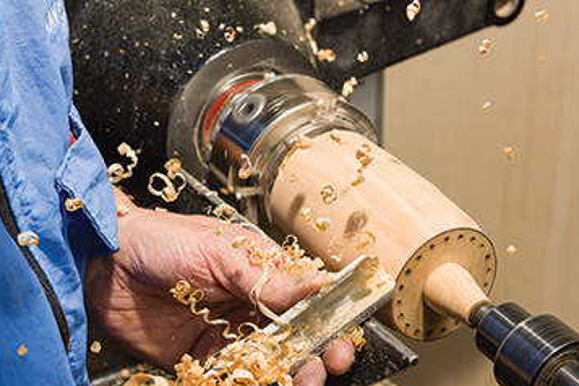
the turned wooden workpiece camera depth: 0.84 metres
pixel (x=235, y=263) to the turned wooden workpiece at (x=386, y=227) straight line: 0.11 metres
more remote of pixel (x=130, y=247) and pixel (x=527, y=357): pixel (x=130, y=247)
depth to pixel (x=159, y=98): 0.98 metres
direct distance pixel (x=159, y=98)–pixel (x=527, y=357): 0.37 metres
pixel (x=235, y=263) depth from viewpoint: 0.88 metres
